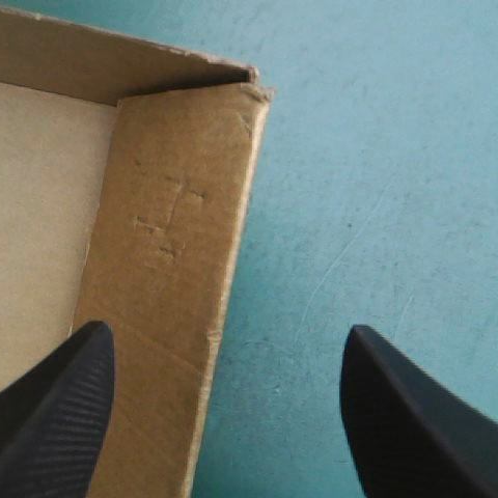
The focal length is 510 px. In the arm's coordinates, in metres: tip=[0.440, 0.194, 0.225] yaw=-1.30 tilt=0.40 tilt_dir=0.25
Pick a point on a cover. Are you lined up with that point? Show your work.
Cover: at (170, 208)
Spot straight below the gripper: (225, 335)
Gap right in the image: about -0.020 m
Gap up in the image: about 0.040 m
Image right, in the arm's axes = (cos(yaw), sin(yaw)) = (cos(-1.30), sin(-1.30)) = (0.267, -0.964)
Image up, in the arm's axes = (-sin(yaw), cos(yaw)) = (0.964, 0.267)
Move = gap right * image right + gap up * image up = -0.020 * (0.267, -0.964) + 0.040 * (0.964, 0.267) = (0.033, 0.030) m
Goal = tip + move = (0.440, 0.194) + (0.033, 0.030) = (0.473, 0.224) m
Length of the move = sqrt(0.033^2 + 0.030^2) = 0.045 m
Lined up (within 0.02 m)? 0.045 >= 0.02, so no
